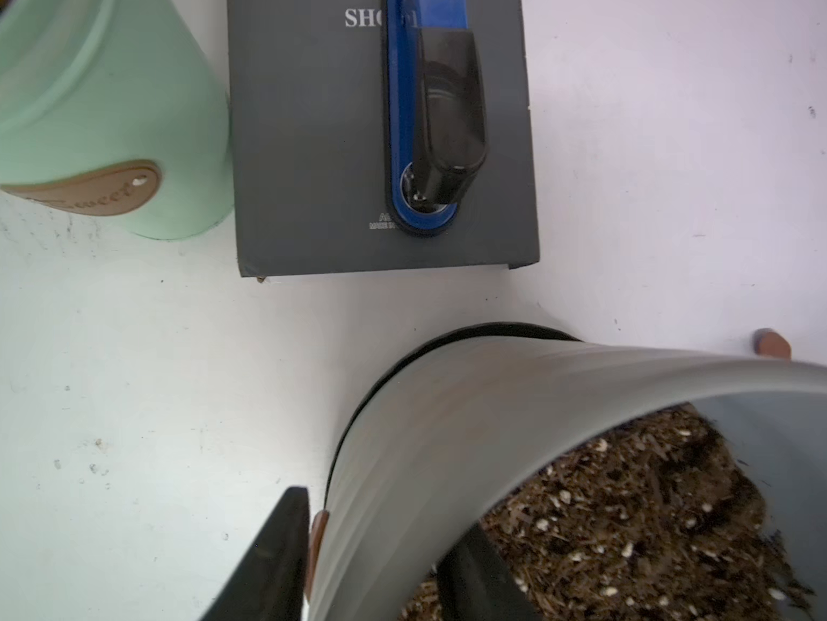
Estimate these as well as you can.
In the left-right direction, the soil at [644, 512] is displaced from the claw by 10.7 centimeters right.
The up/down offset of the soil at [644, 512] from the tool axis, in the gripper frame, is 4.6 centimeters down.
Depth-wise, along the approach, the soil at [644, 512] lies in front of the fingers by 2.9 centimeters.
